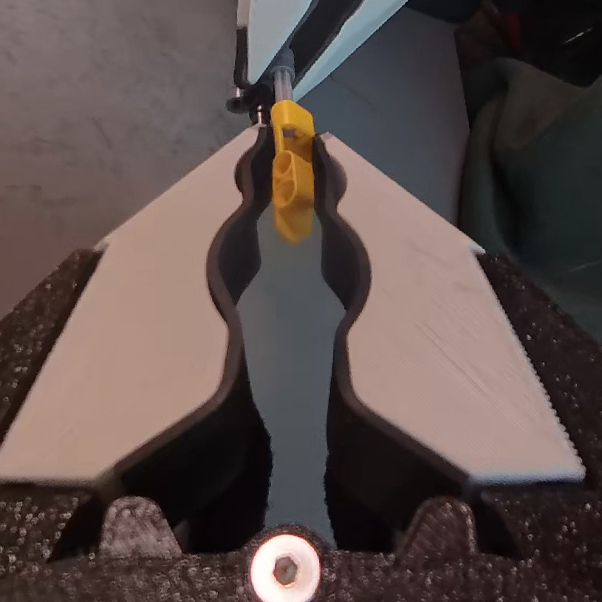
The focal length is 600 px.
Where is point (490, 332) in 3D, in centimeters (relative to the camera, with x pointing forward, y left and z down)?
(8.3, -2.6, 0.3)

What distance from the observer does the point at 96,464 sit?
0.226 ft

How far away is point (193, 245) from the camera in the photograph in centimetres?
9.7

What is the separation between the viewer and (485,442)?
71 mm

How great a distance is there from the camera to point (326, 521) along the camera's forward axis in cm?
17.9

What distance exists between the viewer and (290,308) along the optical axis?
193mm

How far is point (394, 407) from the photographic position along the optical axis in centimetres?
7.5

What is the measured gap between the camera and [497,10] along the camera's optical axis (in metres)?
0.382

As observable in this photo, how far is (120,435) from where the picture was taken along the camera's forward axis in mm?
71

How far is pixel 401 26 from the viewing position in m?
0.308
